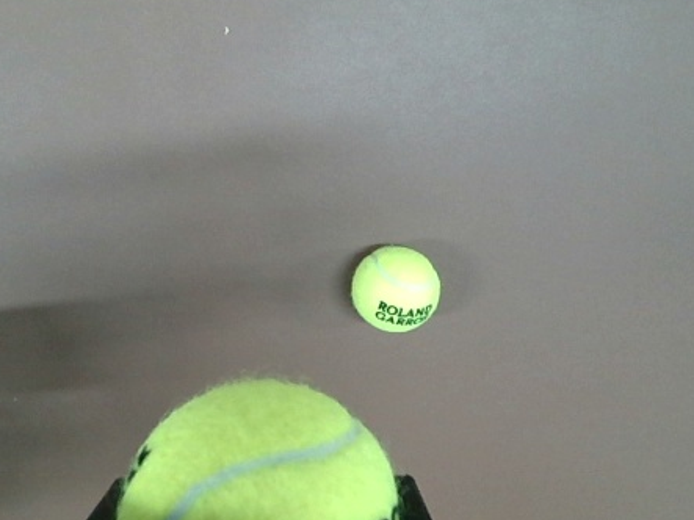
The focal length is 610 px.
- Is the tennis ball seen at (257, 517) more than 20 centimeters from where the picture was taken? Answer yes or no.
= no
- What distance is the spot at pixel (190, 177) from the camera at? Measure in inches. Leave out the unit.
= 18.9
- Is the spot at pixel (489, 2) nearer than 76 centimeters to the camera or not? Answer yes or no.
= yes
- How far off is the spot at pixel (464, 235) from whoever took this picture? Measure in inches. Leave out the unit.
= 19.8
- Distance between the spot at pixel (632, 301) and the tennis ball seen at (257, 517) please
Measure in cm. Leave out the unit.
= 48.4
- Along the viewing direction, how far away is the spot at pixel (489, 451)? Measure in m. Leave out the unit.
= 0.556
